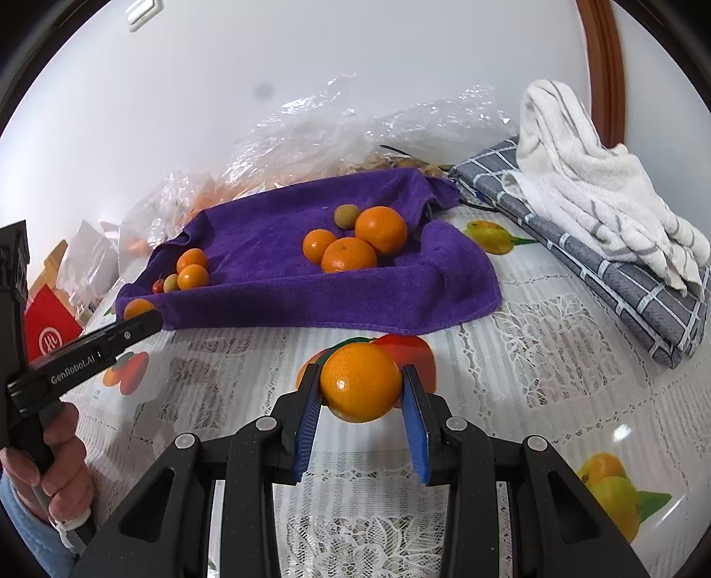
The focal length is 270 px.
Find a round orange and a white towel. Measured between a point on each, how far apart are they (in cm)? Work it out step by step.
Round orange: pixel (381, 227), depth ≈ 20.2 cm
White towel: pixel (583, 199), depth ≈ 16.1 cm
Difference across the image ≈ 17.3 cm
Depth difference = 20.2 - 16.1 = 4.1 cm
Straight-line distance = √(difference across the image² + depth difference²) = √(17.3² + 4.1²) = 17.8 cm
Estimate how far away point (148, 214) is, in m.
0.361
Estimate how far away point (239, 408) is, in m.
0.152
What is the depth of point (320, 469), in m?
0.118
